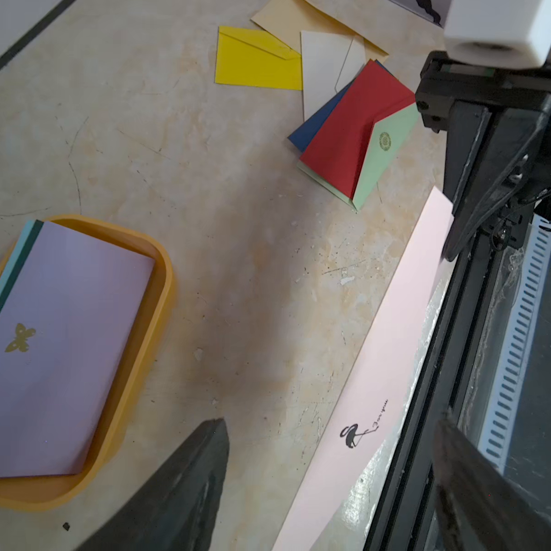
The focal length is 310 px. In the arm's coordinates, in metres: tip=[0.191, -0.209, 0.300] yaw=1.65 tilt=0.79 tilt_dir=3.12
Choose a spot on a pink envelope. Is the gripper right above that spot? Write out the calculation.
Pink envelope: at (369, 408)
Spot straight below the gripper: (296, 388)
Gap right in the picture ≈ 0.031 m
Gap up in the picture ≈ 0.002 m
Picture right, in the arm's axes = (cos(yaw), sin(yaw)) = (cos(1.65), sin(1.65)) = (-0.079, 0.997)
Picture up, in the arm's axes = (-sin(yaw), cos(yaw)) = (-0.997, -0.079)
Move = gap right × picture right + gap up × picture up = 0.031 × (-0.079, 0.997) + 0.002 × (-0.997, -0.079) = (-0.004, 0.031) m
Goal = tip + move = (0.191, -0.209) + (-0.004, 0.031) = (0.187, -0.178) m
Length of the move = √((-0.004)² + 0.031²) = 0.031 m
Lined up (within 0.02 m)? 0.031 ≥ 0.02, so no
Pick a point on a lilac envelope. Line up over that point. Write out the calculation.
Lilac envelope: at (23, 419)
Spot straight below the gripper: (296, 388)
Gap right in the picture ≈ -0.256 m
Gap up in the picture ≈ -0.022 m
Picture right, in the arm's axes = (cos(yaw), sin(yaw)) = (cos(1.65), sin(1.65)) = (-0.079, 0.997)
Picture up, in the arm's axes = (-sin(yaw), cos(yaw)) = (-0.997, -0.079)
Move = gap right × picture right + gap up × picture up = -0.256 × (-0.079, 0.997) + (-0.022) × (-0.997, -0.079) = (0.042, -0.253) m
Goal = tip + move = (0.191, -0.209) + (0.042, -0.253) = (0.233, -0.462) m
Length of the move = √(0.042² + (-0.253)²) = 0.256 m
Lined up already (within 0.02 m)? 0.256 ≥ 0.02, so no
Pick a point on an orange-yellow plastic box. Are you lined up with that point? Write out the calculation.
Orange-yellow plastic box: at (35, 492)
Spot straight below the gripper: (296, 388)
Gap right in the picture ≈ -0.230 m
Gap up in the picture ≈ -0.076 m
Picture right, in the arm's axes = (cos(yaw), sin(yaw)) = (cos(1.65), sin(1.65)) = (-0.079, 0.997)
Picture up, in the arm's axes = (-sin(yaw), cos(yaw)) = (-0.997, -0.079)
Move = gap right × picture right + gap up × picture up = -0.230 × (-0.079, 0.997) + (-0.076) × (-0.997, -0.079) = (0.094, -0.223) m
Goal = tip + move = (0.191, -0.209) + (0.094, -0.223) = (0.285, -0.432) m
Length of the move = √(0.094² + (-0.223)²) = 0.242 m
Lined up (within 0.02 m)? 0.242 ≥ 0.02, so no
